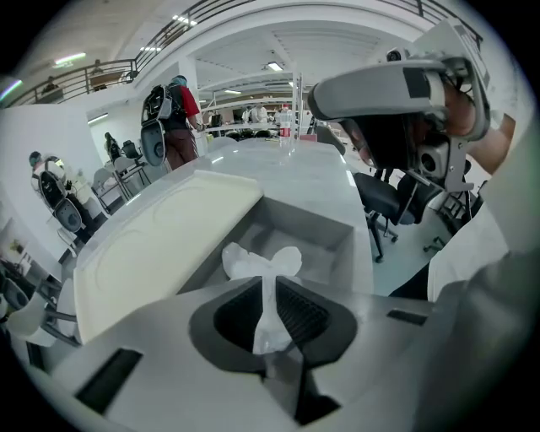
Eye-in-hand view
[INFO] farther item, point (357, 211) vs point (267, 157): point (267, 157)
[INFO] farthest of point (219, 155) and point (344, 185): point (219, 155)
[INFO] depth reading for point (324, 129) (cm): 96.9
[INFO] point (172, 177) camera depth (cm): 41.8
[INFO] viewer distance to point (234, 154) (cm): 57.1
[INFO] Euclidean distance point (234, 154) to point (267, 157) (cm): 17.5
